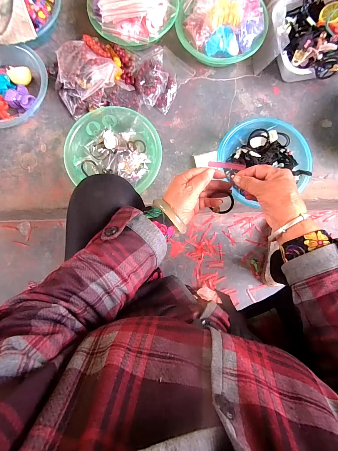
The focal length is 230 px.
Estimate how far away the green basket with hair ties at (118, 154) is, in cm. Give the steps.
Opposite edges: (63, 149), (162, 149)
True size ≈ 26.1 cm
Size in the image = 162 - 63 = 99 px
Depth = focal length × true size / size in the image = 230 × 26.1 / 99 = 60.6 cm
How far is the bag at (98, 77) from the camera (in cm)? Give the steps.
Opposite edges: (55, 79), (133, 79)
True size ≈ 20.4 cm
Size in the image = 133 - 55 = 78 px
Depth = focal length × true size / size in the image = 230 × 20.4 / 78 = 60.2 cm
